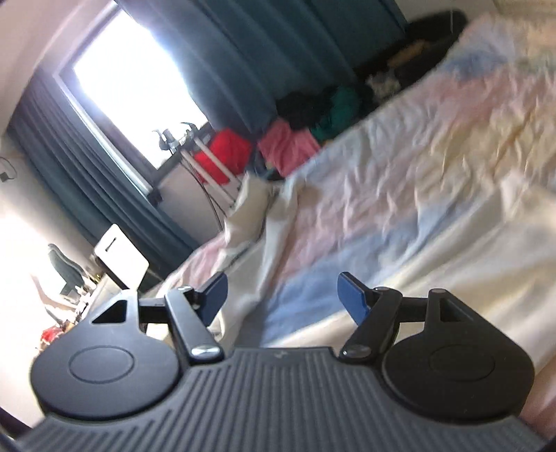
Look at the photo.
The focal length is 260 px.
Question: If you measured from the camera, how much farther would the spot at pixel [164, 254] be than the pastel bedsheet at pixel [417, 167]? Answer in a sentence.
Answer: That's about 1.43 m.

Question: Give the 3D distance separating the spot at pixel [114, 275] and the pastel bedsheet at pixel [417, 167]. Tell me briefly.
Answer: approx 1.54 m

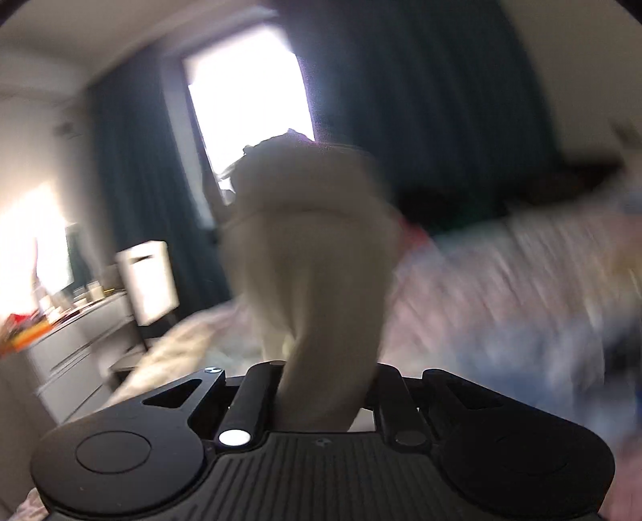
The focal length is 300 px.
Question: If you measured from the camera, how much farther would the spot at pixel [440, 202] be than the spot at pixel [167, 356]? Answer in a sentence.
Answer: That's about 0.65 m.

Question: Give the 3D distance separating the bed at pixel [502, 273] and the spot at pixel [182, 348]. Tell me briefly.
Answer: approx 0.68 m

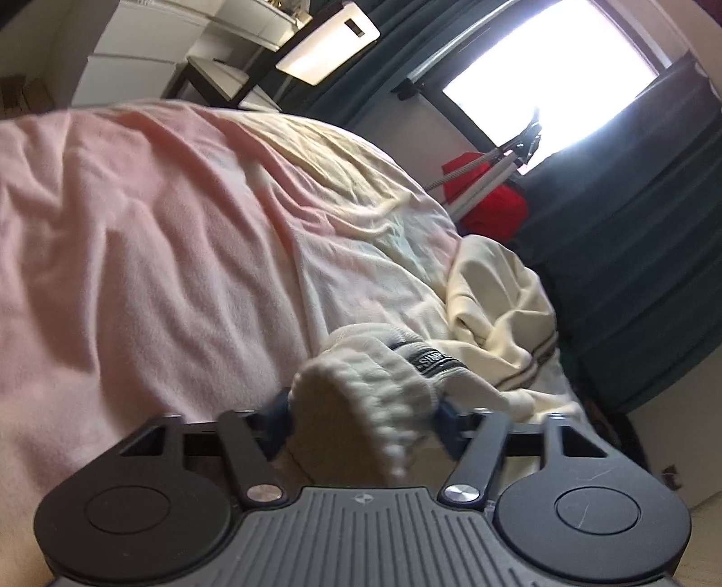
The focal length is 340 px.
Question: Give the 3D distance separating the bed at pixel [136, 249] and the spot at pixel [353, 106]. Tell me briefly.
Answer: approx 1.68 m

